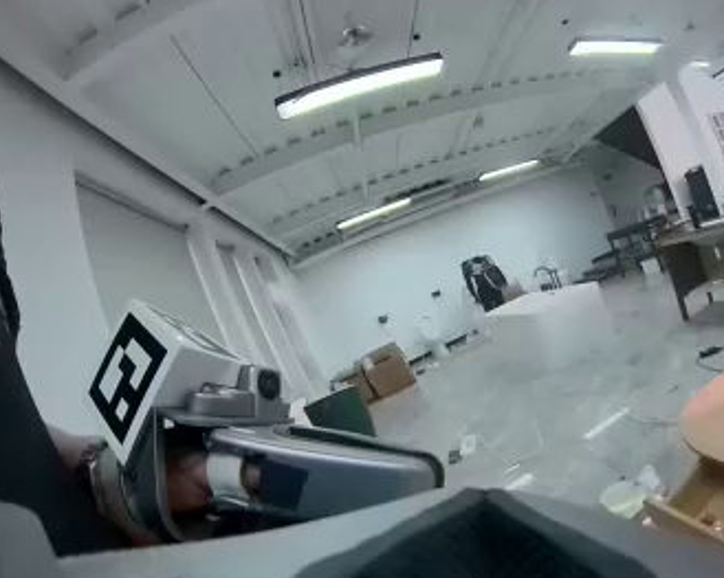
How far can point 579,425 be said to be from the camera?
1517 mm

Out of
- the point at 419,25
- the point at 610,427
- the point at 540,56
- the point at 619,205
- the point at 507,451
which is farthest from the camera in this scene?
the point at 619,205

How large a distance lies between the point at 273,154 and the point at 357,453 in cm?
343.3

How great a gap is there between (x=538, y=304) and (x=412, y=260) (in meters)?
2.627

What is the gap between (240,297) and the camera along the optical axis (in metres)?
3.738

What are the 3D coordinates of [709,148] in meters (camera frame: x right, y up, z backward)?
(4.109, 2.029, -2.549)

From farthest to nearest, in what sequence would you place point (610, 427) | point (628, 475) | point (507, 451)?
point (507, 451)
point (610, 427)
point (628, 475)

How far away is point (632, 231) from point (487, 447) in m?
4.089

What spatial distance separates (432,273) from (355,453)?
199.05 inches

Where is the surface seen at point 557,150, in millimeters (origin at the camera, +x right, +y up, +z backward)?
(3037, 2421, -4677)

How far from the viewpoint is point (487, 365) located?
12.184 ft

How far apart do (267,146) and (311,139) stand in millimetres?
406

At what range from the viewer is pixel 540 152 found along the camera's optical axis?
4631 millimetres

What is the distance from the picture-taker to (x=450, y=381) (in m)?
3.846

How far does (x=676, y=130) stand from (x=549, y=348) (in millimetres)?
4339

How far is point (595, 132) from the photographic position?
4.303m

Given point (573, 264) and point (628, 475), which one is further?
point (573, 264)

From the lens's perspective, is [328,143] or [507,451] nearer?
[507,451]

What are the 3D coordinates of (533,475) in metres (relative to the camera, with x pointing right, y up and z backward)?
(0.806, -0.951, -1.348)

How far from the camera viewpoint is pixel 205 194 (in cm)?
301.0

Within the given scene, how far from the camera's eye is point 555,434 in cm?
158.7

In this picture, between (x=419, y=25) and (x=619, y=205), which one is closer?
(x=419, y=25)

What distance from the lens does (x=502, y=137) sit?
4577 millimetres
